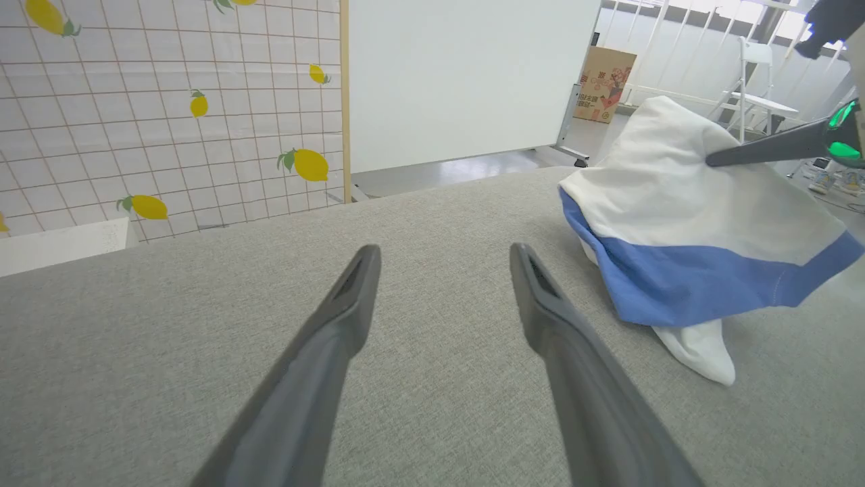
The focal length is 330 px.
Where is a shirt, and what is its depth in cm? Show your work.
Location: (676, 196)
Edges: (610, 147), (768, 307)
Span in the image = √((768 − 610)² + (307 − 147)²) = 225 px
True span ≈ 17.6 cm
Depth = focal length × true span / span in the image = 330 × 17.6 / 225 = 25.8 cm
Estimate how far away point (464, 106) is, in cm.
118.9
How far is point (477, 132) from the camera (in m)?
1.297
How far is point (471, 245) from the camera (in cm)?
31.8
